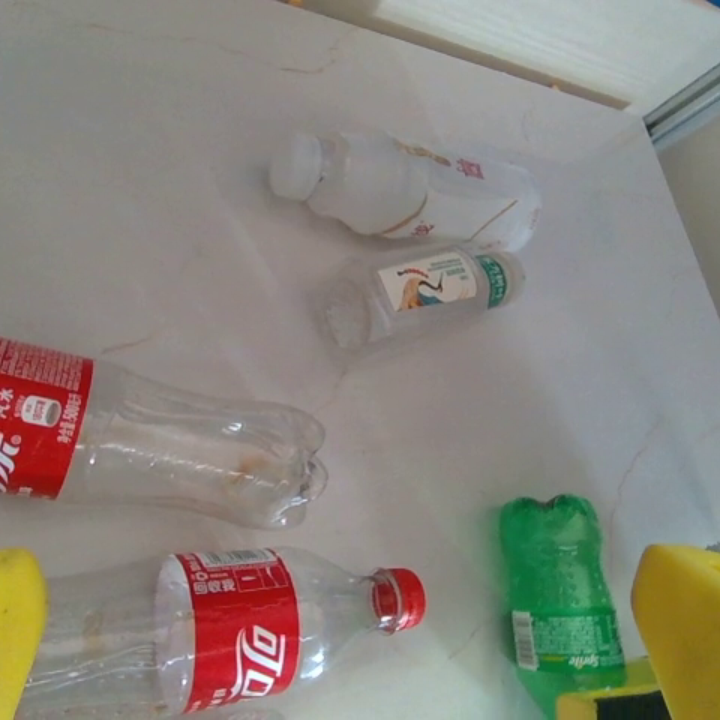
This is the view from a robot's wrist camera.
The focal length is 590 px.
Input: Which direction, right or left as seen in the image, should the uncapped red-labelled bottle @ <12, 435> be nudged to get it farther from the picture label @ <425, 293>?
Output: left
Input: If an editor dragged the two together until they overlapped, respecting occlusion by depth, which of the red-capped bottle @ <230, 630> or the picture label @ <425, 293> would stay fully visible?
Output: the red-capped bottle
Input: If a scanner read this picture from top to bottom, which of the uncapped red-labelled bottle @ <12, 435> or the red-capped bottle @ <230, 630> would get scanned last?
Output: the red-capped bottle
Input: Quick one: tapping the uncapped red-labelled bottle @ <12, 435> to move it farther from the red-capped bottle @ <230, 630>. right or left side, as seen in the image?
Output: right
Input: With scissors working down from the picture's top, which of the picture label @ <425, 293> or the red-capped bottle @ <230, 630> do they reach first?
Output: the picture label
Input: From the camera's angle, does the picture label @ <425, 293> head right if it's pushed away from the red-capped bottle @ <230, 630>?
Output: yes
